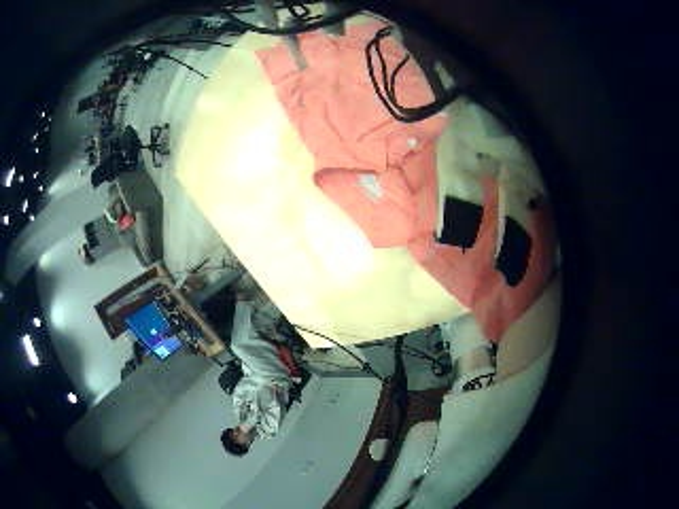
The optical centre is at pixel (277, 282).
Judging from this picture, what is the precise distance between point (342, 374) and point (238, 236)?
76.70 inches

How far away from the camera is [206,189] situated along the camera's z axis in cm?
39.0

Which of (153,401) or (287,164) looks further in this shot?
(153,401)

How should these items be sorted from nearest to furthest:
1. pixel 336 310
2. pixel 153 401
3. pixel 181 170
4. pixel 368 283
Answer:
pixel 368 283 < pixel 336 310 < pixel 181 170 < pixel 153 401

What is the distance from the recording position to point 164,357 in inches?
62.48

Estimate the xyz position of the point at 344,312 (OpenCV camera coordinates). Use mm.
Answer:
(157, 72, 349)

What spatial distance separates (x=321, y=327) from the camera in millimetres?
419

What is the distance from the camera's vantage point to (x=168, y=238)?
2746 millimetres

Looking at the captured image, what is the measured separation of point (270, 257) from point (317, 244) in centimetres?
13.1

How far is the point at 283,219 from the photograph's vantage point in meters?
0.313

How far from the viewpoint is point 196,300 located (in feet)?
3.391

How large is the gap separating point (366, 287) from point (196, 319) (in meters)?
1.023

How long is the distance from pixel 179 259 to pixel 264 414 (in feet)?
10.106

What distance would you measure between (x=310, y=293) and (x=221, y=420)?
84.10 inches

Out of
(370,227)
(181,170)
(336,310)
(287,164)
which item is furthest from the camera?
(181,170)

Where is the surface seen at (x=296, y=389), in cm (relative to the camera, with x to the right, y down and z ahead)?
(15.8, 91.1, 118.5)

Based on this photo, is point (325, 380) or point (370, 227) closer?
point (370, 227)

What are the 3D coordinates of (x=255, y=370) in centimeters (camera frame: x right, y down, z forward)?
(-16.0, 65.0, 107.1)

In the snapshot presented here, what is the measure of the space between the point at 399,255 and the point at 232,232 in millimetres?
397

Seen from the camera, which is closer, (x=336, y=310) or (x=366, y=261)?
(x=366, y=261)

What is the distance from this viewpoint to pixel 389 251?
22.9 cm

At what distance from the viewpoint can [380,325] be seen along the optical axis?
30.7 centimetres

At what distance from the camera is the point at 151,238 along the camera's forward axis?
2785mm
